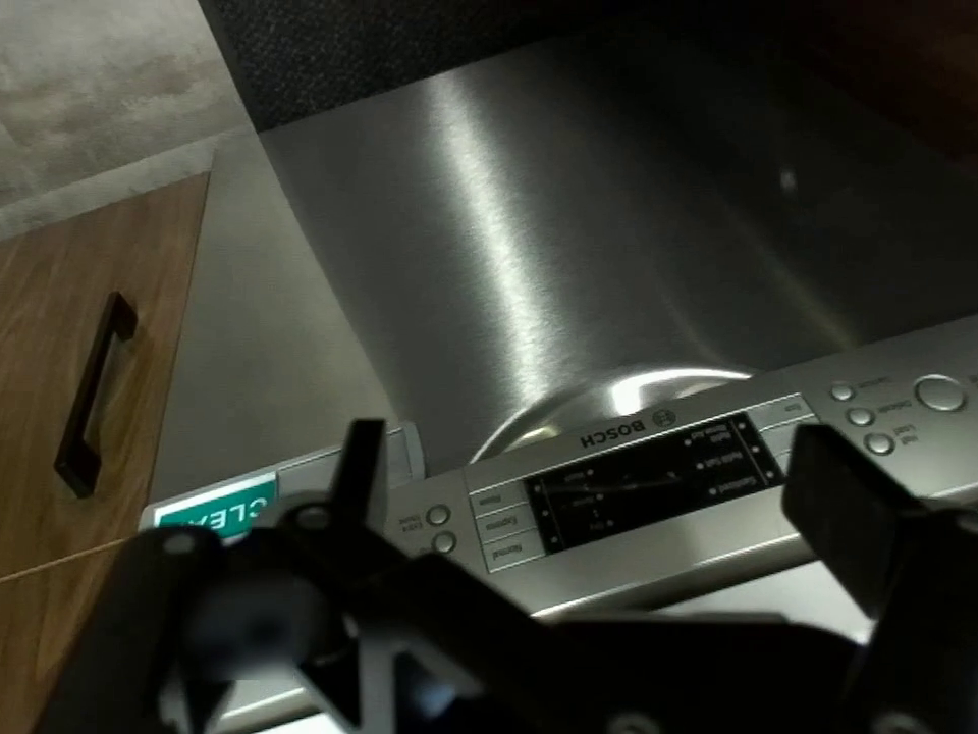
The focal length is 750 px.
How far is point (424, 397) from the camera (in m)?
0.475
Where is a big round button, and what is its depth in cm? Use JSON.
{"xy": [940, 394], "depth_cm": 37.4}
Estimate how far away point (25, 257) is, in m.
0.876
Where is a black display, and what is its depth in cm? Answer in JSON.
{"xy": [652, 485], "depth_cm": 37.5}
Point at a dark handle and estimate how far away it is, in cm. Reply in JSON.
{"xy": [91, 388], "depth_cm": 57.5}
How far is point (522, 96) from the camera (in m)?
0.800
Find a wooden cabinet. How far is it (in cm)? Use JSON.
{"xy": [2, 407], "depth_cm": 64.4}
